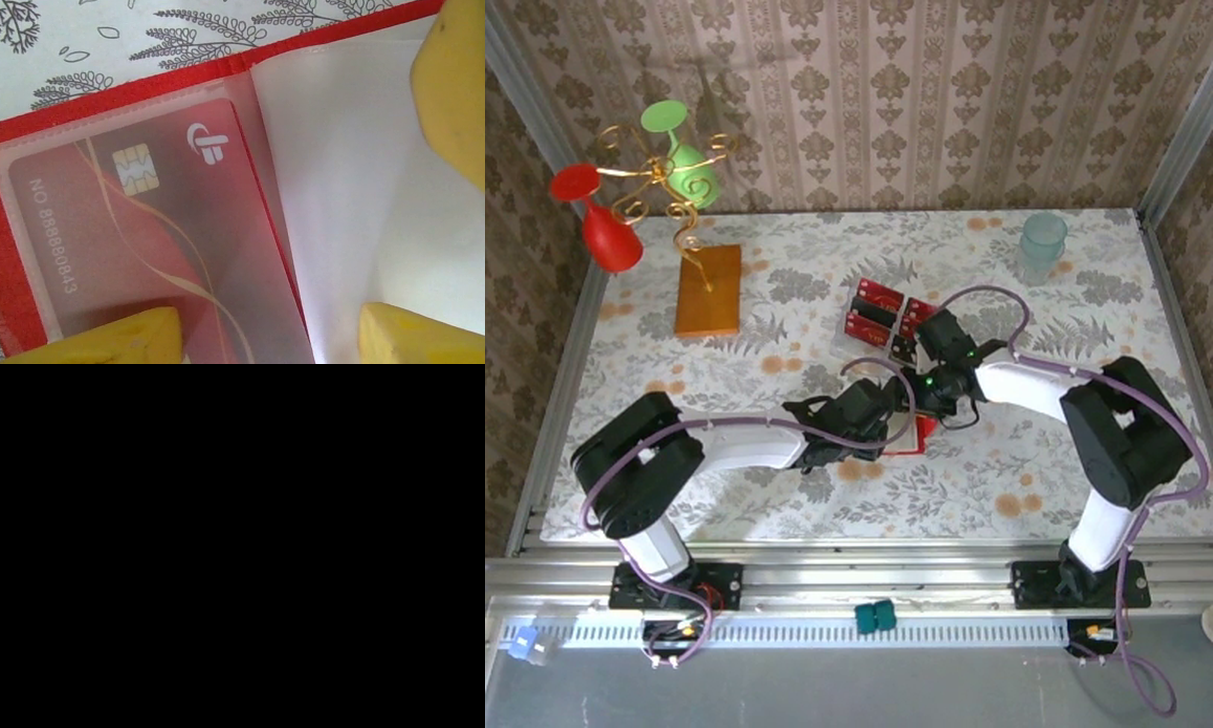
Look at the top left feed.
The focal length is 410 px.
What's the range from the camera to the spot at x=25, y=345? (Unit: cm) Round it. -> approx. 10 centimetres
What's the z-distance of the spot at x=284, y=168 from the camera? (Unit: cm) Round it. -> approx. 10 centimetres
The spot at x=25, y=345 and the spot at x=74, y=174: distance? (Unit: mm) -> approx. 42 millimetres
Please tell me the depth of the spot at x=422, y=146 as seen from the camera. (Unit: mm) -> approx. 103 millimetres
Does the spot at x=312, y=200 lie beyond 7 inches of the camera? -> nope
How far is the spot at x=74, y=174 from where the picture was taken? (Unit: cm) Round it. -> approx. 10 centimetres
